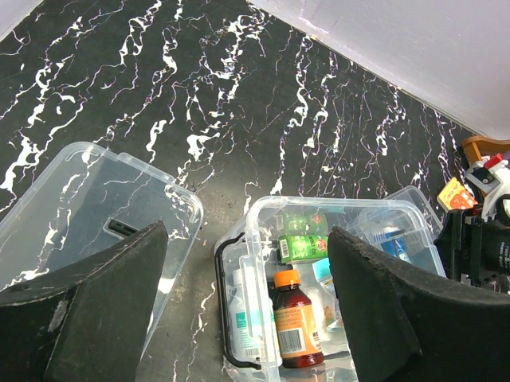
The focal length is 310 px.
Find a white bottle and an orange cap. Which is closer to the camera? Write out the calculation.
White bottle: at (249, 348), depth: about 29.5 cm
Orange cap: at (285, 278), depth: about 35.2 cm
Compare the depths: 29.5 < 35.2
Answer: white bottle
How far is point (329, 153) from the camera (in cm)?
50.4
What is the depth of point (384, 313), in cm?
8.6
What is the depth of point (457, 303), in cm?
5.7
